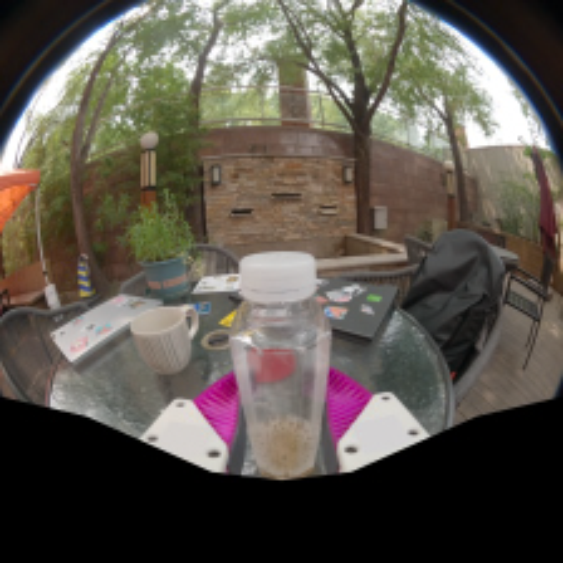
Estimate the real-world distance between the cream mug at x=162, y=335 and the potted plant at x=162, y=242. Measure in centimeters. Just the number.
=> 38.5
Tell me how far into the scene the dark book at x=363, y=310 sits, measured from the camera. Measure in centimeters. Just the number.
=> 42.2
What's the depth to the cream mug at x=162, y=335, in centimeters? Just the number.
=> 24.2
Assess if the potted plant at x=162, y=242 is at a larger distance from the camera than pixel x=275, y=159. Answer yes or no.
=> No
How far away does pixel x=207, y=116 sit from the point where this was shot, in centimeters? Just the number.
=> 277.4
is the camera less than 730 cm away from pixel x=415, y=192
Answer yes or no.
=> Yes
